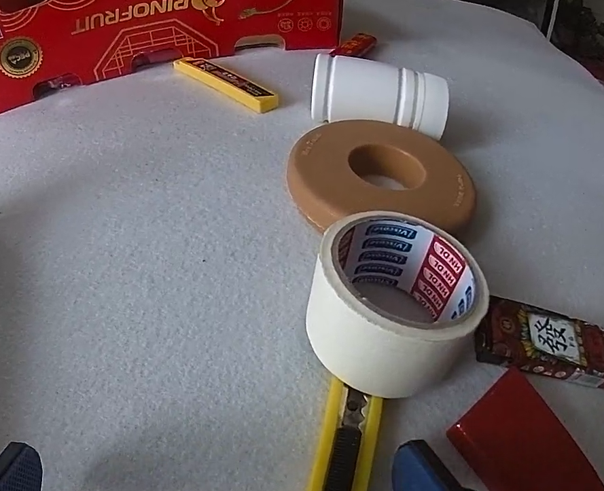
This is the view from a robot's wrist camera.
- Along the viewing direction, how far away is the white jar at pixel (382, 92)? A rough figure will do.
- I'd estimate 20 cm.
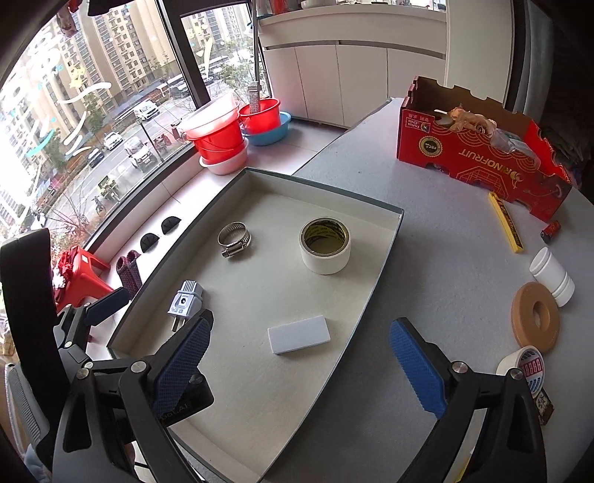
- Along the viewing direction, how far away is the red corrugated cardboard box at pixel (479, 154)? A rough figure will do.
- I'd estimate 21 cm.
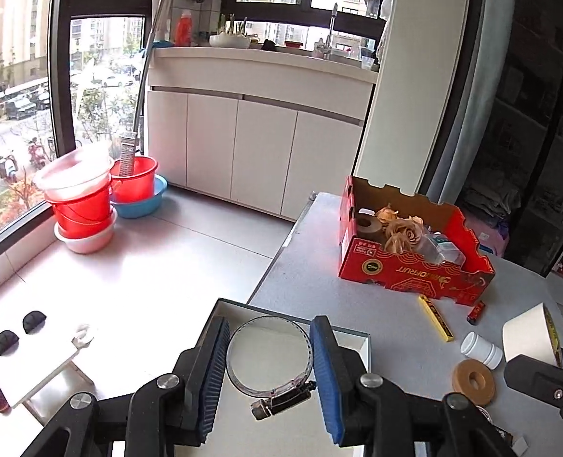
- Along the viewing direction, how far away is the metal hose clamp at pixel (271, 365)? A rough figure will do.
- I'd estimate 11 cm.
